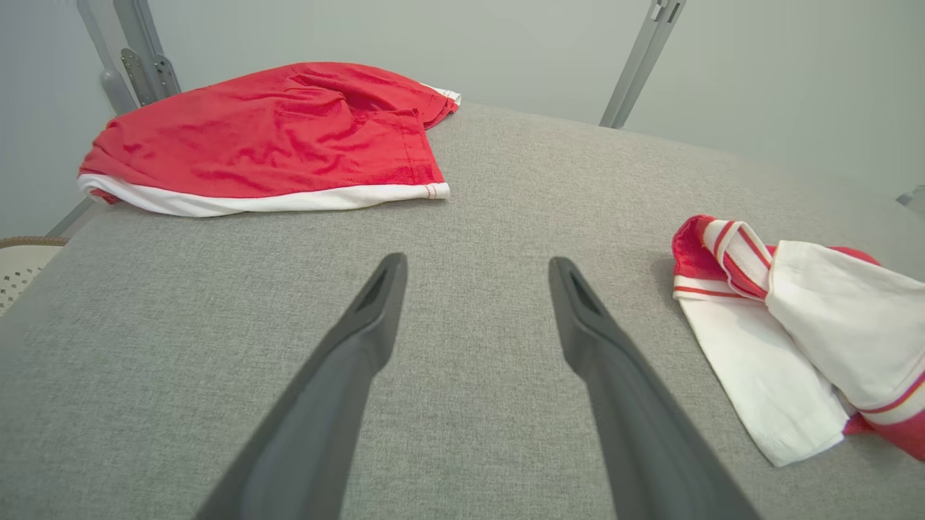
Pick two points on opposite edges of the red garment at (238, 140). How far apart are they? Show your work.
Real size ≈ 28.1 cm
Endpoints: (91, 148), (425, 131)
Size in pixels = √((425 − 91)² + (148 − 131)²) = 334 px
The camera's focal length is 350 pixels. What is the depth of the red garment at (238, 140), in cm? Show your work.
Distance from the camera = focal length × real size ÷ size in pixels = 350 × 28.1 ÷ 334 = 29.4 cm
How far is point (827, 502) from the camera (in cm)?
20.0
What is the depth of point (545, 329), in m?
0.233
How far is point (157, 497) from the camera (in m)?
0.155
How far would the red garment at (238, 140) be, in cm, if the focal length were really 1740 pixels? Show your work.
Distance from the camera = focal length × real size ÷ size in pixels = 1740 × 28.1 ÷ 334 = 146.4 cm
